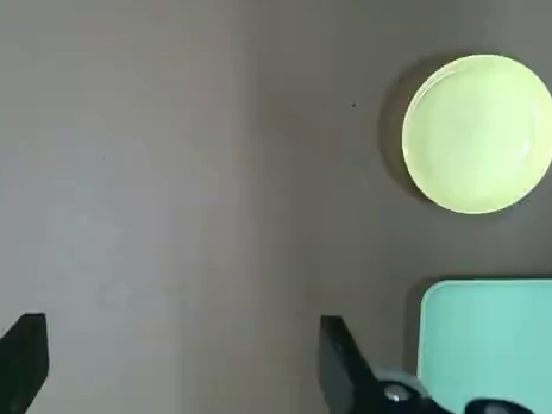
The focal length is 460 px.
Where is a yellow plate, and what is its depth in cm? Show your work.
Pixel: (478, 136)
Edges: (422, 191), (537, 77)
Apparent size = √((537 - 422)² + (191 - 77)²) = 162 px
True size ≈ 18.7 cm
Distance = focal length × true size / apparent size = 460 × 18.7 / 162 = 53.1 cm
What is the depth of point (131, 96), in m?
0.540
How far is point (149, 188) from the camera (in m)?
0.552
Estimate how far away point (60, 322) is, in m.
0.567
